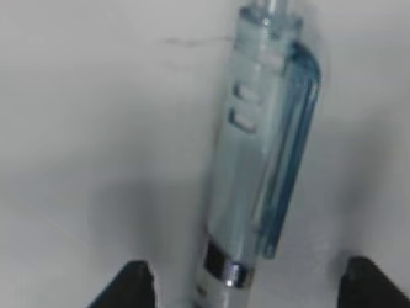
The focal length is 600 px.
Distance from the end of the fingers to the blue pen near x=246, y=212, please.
Approximately 0.7 inches.
